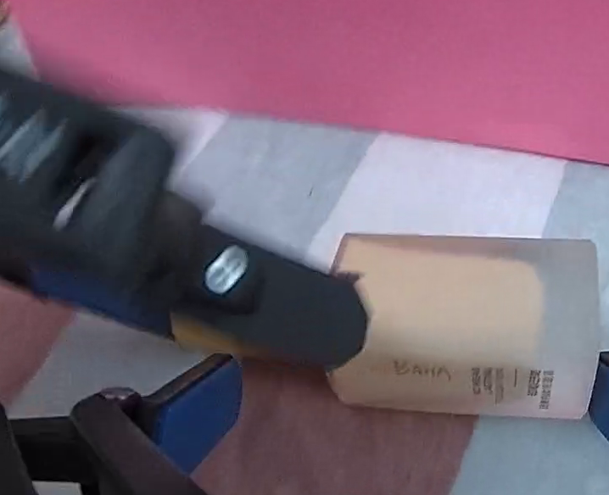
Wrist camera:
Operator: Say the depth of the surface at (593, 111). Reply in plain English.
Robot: It's roughly 17.9 cm from the lens.
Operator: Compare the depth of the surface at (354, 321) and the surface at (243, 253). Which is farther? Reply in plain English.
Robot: The surface at (354, 321).
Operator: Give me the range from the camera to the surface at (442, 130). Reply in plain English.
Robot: That's 21.3 cm.
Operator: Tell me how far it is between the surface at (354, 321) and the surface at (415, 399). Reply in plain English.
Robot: 3.1 cm
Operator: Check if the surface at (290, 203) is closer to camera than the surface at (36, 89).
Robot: No
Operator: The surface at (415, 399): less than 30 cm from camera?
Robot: Yes
